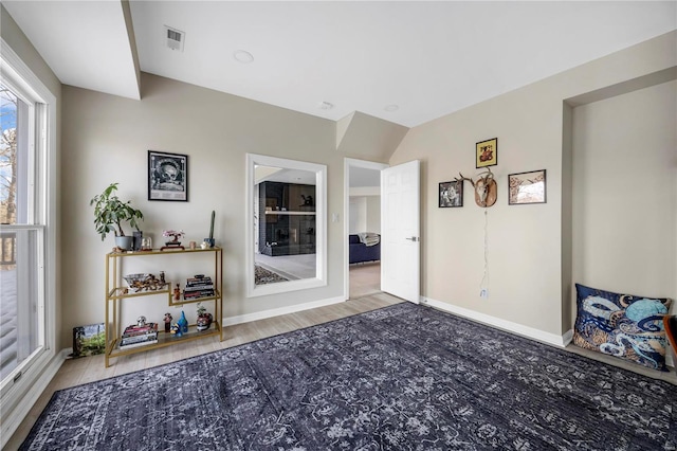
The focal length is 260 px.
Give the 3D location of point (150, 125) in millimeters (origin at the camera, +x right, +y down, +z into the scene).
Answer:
(-1914, -1019, 2662)

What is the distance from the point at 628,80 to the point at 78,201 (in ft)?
16.3

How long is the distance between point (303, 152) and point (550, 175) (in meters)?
2.86

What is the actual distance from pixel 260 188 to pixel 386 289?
113 inches

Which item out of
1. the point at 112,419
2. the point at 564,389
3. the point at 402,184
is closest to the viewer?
the point at 112,419

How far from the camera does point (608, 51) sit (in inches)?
89.4

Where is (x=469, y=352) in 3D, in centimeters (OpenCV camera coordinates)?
(124, 120, 248)

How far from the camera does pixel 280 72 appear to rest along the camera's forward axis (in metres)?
2.59

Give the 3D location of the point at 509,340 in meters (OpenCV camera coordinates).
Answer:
(1.77, 1.19, 2.71)

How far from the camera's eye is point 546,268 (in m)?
2.72

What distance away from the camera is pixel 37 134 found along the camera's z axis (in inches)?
80.1

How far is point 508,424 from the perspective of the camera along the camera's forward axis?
1616 millimetres

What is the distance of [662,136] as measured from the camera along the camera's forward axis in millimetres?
2264

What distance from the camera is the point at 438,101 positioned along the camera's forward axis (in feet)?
10.6

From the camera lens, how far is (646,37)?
2105 mm

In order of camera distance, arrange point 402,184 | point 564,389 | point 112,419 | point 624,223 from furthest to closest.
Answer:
point 402,184 > point 624,223 > point 564,389 > point 112,419

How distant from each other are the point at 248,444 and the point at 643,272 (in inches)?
138

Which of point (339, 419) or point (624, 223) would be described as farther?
point (624, 223)

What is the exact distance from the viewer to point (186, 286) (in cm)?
267

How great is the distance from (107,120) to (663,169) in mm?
5064

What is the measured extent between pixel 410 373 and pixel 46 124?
3.55 metres

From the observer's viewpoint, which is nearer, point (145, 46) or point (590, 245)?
point (145, 46)

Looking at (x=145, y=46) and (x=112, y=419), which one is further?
(x=145, y=46)
